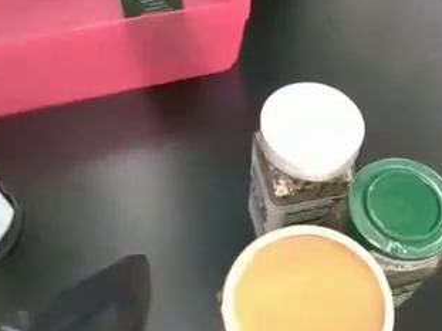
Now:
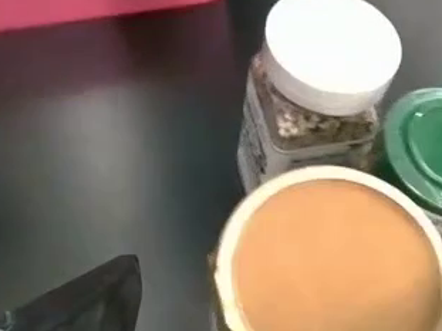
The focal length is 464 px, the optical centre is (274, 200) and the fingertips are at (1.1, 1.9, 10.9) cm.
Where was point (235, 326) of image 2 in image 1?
out of view
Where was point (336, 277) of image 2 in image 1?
[307, 306]
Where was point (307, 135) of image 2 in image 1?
[296, 194]
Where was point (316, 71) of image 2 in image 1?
[298, 151]
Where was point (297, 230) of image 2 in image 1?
[280, 273]
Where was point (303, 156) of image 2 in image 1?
[295, 210]
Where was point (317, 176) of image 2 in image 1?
[295, 233]
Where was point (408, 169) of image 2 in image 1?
[365, 224]
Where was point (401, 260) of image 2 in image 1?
[354, 294]
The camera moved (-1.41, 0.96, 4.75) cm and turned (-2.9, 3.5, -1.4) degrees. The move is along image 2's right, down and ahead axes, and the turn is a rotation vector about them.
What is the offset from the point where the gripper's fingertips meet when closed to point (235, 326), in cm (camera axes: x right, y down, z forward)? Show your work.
Same point in image 1: out of view, so can't triangulate
Depth by eye ~ 10.0 cm
Right of the camera = (x - centre x) * depth / focal length = (235 - 274) * 10.0 / 464 = -0.8 cm
Down from the camera = (y - centre y) * depth / focal length = (326 - 200) * 10.0 / 464 = 2.7 cm
Offset = (right, down, depth) - fingertips = (-0.8, 2.7, 10.0) - (1.1, 1.9, 10.9) = (-1.9, 0.8, -0.9) cm
Is that point where the fingertips would close? yes
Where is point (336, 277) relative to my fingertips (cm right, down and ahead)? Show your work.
Same point in image 1: (307, 306)
Lens distortion: small
Without the rotation = (307, 306) rotated by (2.9, -3.5, 1.4) degrees = (276, 282)
Parallax in x = 276 - 336 = -60 px
Pixels from centre = 276 - 274 = 2 px
Depth = (focal length * move right - pixels from centre * move ahead) / parallax = (464 * (-1.41) - 2 * 4.75) / (-60) = (-654.24 - 9.5) / (-60) = -663.74 / (-60) = 11.1 cm
Right of the camera = (x - centre x) * depth / focal length = (336 - 274) * 11.1 / 464 = 1.5 cm
Down from the camera = (y - centre y) * depth / focal length = (277 - 200) * 11.1 / 464 = 1.8 cm
Offset = (right, down, depth) - fingertips = (1.5, 1.8, 11.1) - (1.1, 1.9, 10.9) = (0.4, -0.1, 0.2) cm
Is that point where the fingertips would close? yes
